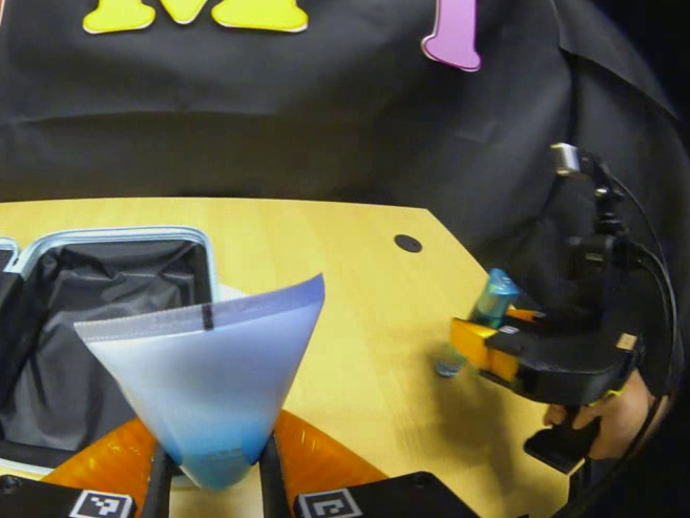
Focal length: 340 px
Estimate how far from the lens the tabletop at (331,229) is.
57.2 cm
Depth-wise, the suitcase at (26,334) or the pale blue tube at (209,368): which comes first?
The pale blue tube
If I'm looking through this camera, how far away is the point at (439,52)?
49.8 cm
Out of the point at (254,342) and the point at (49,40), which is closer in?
The point at (254,342)
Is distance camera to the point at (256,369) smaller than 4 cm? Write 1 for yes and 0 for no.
0
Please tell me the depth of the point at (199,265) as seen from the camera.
34.6 cm
